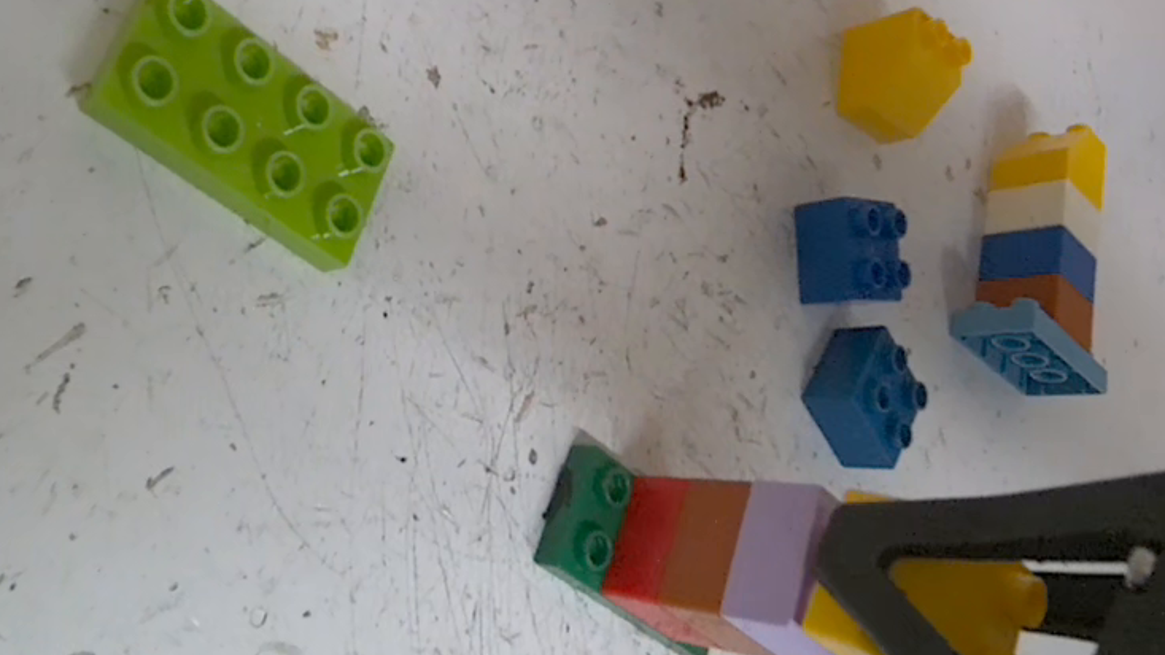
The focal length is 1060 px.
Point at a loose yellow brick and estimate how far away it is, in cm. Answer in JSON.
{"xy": [898, 73], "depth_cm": 36.5}
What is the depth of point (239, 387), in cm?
22.7
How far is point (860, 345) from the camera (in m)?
0.35
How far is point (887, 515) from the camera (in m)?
0.21
